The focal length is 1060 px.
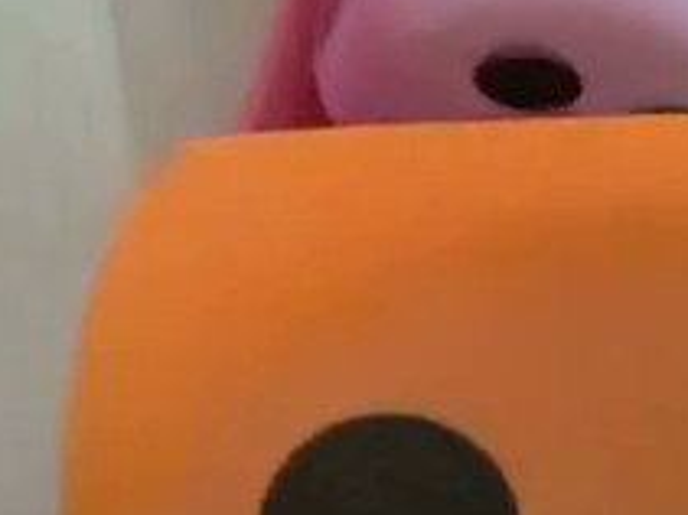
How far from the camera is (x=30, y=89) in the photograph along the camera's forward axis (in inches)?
7.94

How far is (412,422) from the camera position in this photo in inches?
3.00

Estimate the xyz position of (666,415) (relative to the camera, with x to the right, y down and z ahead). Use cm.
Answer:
(2.4, 1.1, 7.4)

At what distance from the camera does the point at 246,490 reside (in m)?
0.077

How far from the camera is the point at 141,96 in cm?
20.7

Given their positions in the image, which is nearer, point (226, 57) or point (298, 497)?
point (298, 497)

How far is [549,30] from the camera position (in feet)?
0.487

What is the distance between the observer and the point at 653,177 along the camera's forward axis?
2.99 inches

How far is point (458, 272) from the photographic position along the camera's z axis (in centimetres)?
7.7

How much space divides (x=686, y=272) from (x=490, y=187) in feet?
0.051

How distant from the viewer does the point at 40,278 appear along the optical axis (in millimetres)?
190

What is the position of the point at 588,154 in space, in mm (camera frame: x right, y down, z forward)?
(18, -8, 78)

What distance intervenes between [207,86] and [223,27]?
0.014 meters

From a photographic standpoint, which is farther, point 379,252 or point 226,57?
point 226,57

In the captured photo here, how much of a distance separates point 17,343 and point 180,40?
0.220 ft

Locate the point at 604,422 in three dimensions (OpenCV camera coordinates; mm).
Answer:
(19, 12, 75)

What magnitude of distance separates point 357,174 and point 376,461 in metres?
0.021

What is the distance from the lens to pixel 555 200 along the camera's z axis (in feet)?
0.253

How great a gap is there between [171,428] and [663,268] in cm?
3.7

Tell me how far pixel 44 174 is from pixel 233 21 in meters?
0.049
